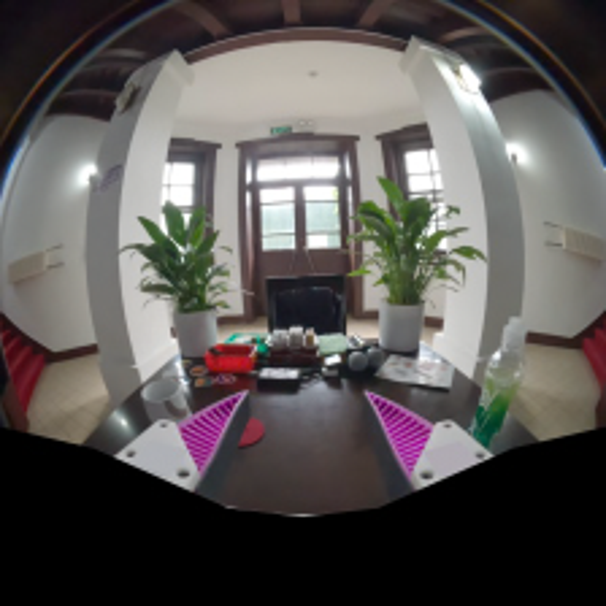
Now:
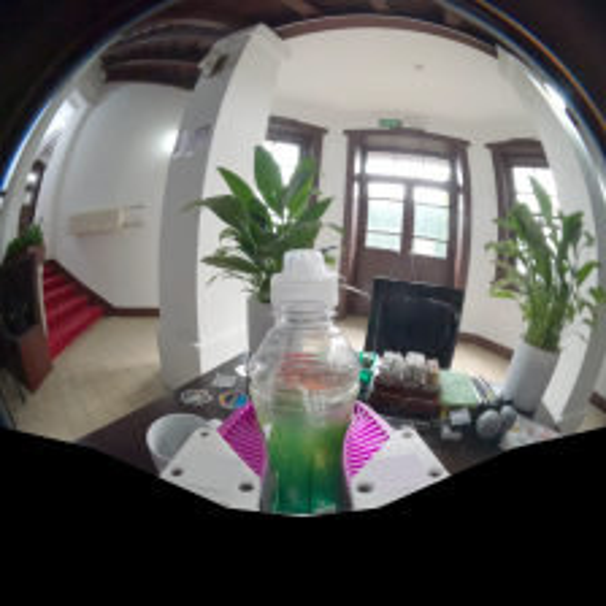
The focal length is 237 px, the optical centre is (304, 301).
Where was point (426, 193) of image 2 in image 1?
[315, 191]
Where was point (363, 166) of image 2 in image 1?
[255, 174]
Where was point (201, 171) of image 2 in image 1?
[116, 208]
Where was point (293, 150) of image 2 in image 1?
[189, 168]
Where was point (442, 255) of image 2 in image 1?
[335, 246]
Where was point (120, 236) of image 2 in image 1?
[47, 279]
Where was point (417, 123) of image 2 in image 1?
[307, 126]
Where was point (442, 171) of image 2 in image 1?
[331, 168]
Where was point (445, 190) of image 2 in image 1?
[334, 185]
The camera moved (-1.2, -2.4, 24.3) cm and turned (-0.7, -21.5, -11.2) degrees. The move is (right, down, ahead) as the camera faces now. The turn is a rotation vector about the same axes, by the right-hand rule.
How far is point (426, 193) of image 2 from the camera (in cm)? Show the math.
Match in image 1: (315, 191)
Lens distortion: too large to triangulate
Depth ~ 289.4 cm
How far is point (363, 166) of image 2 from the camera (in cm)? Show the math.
Match in image 1: (255, 174)
Lens distortion: too large to triangulate
Depth ~ 316.7 cm
